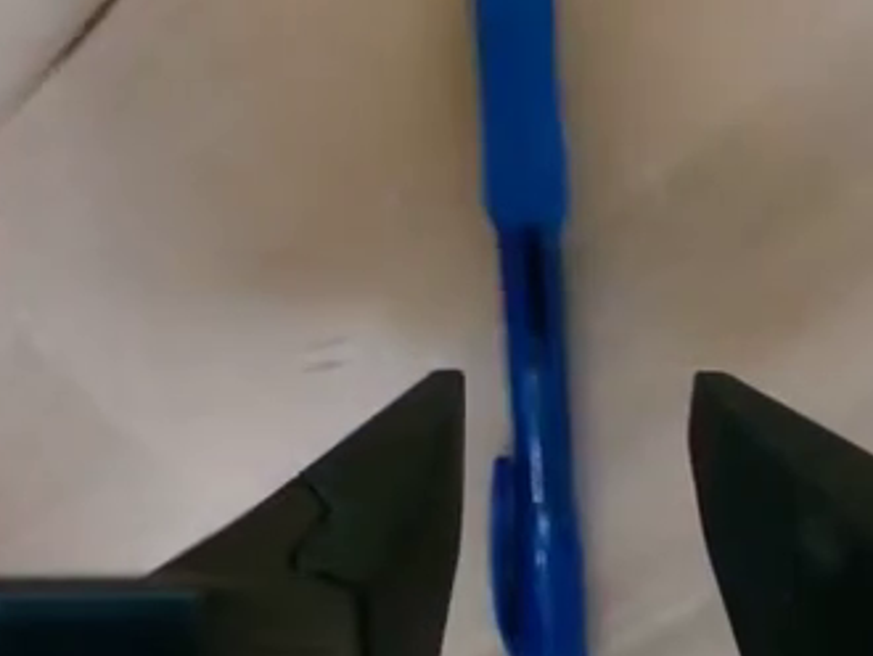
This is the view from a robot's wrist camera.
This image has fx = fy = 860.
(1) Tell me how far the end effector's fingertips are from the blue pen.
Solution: approx. 2.4 cm
